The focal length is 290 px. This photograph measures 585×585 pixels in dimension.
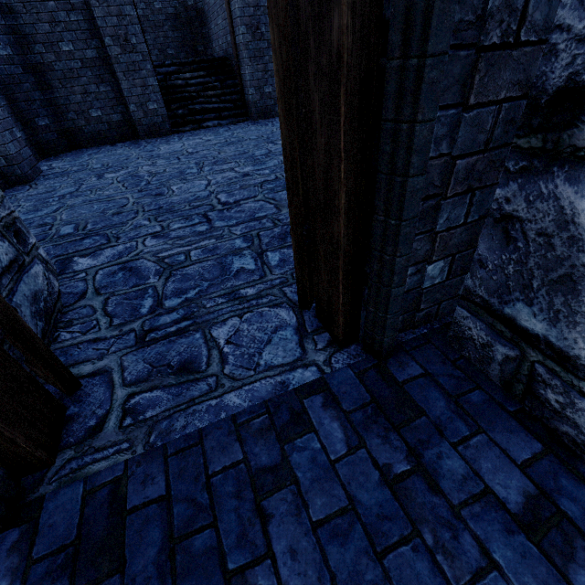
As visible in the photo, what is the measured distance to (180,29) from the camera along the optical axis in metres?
13.0

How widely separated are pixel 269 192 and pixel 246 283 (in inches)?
89.9

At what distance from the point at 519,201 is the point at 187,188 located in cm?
474

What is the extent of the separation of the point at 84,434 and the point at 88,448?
100 millimetres

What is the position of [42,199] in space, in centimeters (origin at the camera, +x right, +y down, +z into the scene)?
(-441, -164, 516)

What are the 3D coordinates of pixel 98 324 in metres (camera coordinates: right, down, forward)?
(-1.56, 0.26, 2.35)

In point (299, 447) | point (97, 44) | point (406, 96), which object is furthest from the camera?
point (97, 44)

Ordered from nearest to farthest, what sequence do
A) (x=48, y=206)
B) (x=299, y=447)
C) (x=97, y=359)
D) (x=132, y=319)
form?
(x=299, y=447), (x=97, y=359), (x=132, y=319), (x=48, y=206)

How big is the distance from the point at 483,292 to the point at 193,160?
650 centimetres

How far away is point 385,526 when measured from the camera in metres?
1.19

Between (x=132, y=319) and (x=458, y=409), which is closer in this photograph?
(x=458, y=409)

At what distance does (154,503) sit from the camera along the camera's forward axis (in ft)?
4.38

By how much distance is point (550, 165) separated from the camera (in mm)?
1094

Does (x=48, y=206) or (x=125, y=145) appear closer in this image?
(x=48, y=206)

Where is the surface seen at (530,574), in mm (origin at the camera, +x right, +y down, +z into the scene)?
(855, 1013, 1051)

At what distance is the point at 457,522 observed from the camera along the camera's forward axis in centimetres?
118

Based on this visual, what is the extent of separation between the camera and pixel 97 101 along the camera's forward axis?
8.48m

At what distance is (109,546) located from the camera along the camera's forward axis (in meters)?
1.23

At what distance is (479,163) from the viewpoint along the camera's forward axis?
139cm

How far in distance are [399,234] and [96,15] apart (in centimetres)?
1059

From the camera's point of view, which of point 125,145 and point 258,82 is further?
point 258,82

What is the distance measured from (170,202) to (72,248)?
4.85 ft

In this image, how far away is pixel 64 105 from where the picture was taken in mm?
8266
